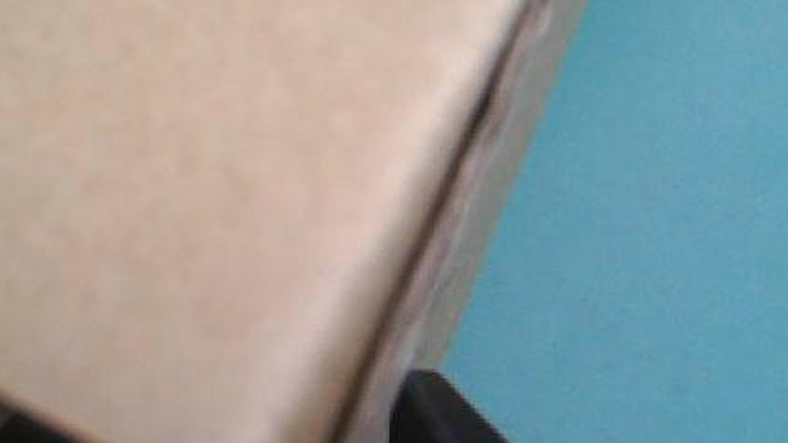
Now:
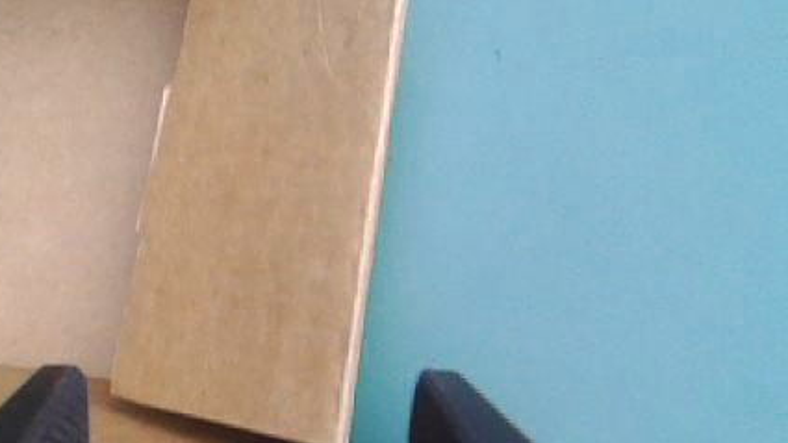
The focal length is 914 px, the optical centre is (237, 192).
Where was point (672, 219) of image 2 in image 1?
out of view
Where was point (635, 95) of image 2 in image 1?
out of view
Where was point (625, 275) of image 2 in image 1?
out of view
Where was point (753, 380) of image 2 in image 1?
out of view
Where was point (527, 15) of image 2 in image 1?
out of view
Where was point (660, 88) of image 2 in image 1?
out of view
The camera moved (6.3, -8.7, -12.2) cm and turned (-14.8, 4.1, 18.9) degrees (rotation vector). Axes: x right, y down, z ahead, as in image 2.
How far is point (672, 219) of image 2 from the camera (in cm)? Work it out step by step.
Same point in image 1: out of view, so can't triangulate
Estimated depth: about 35.7 cm
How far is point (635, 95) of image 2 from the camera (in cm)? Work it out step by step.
Same point in image 1: out of view, so can't triangulate
Estimated depth: about 36.9 cm
